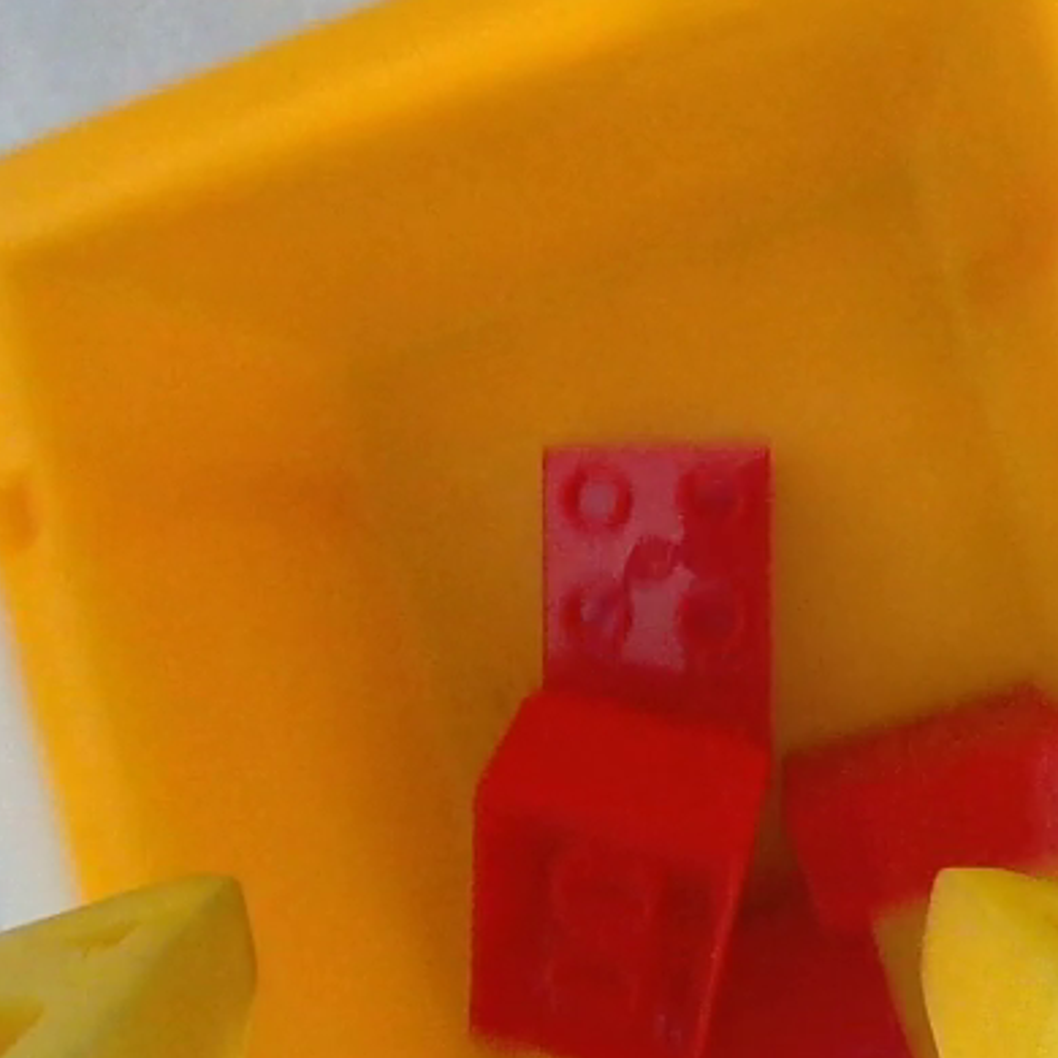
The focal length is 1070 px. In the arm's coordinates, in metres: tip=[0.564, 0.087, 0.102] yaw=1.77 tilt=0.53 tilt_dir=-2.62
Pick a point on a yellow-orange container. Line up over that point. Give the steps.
Yellow-orange container: at (891, 177)
Spot straight below the gripper: (634, 836)
Offset right in the picture ≈ 0.034 m
Offset up in the picture ≈ 0.088 m
Picture right, in the arm's axes = (cos(yaw), sin(yaw)) = (cos(1.77), sin(1.77)) = (-0.198, 0.980)
Picture up, in the arm's axes = (-sin(yaw), cos(yaw)) = (-0.980, -0.198)
Move = offset right × picture right + offset up × picture up = 0.034 × (-0.198, 0.980) + 0.088 × (-0.980, -0.198) = (-0.093, 0.016) m
Target = tip + move = (0.564, 0.087) + (-0.093, 0.016) = (0.471, 0.103) m
Distance to move = √((-0.093)² + 0.016²) = 0.094 m
Already lined up (within 0.02 m)? 0.094 ≥ 0.02, so no
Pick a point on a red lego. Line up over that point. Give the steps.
Red lego: at (614, 815)
Spot straight below the gripper: (634, 836)
Offset right in the picture ≈ -0.003 m
Offset up in the picture ≈ 0.003 m
Picture right, in the arm's axes = (cos(yaw), sin(yaw)) = (cos(1.77), sin(1.77)) = (-0.198, 0.980)
Picture up, in the arm's axes = (-sin(yaw), cos(yaw)) = (-0.980, -0.198)
Move = offset right × picture right + offset up × picture up = -0.003 × (-0.198, 0.980) + 0.003 × (-0.980, -0.198) = (-0.002, -0.004) m
Target = tip + move = (0.564, 0.087) + (-0.002, -0.004) = (0.562, 0.083) m
Distance to move = √((-0.002)² + (-0.004)²) = 0.004 m
Already lined up (within 0.02 m)? 0.004 < 0.02, so yes
